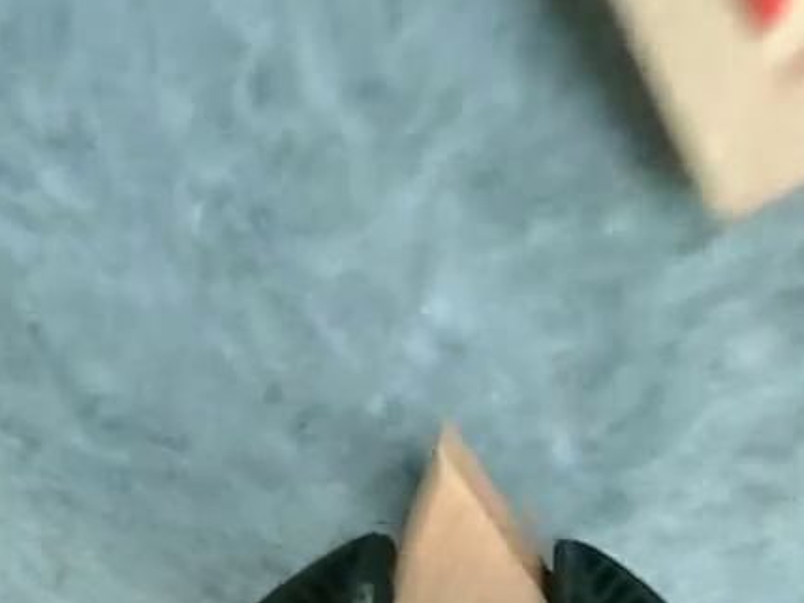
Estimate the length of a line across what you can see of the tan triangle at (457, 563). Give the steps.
Physical size ≈ 2.0 cm
Edges: (398, 548), (542, 586)
Size in pixels = √((542 - 398)² + (586 - 548)²) = 149 px
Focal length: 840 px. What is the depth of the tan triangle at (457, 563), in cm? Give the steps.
Distance from the camera = focal length × physical size / size in pixels = 840 × 2.0 / 149 = 11.3 cm
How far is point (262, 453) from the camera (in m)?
0.12
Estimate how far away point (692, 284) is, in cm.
10.0
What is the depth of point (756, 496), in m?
0.12
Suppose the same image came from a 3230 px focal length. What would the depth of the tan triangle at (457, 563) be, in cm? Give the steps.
Distance from the camera = focal length × physical size / size in pixels = 3230 × 2.0 / 149 = 43.4 cm
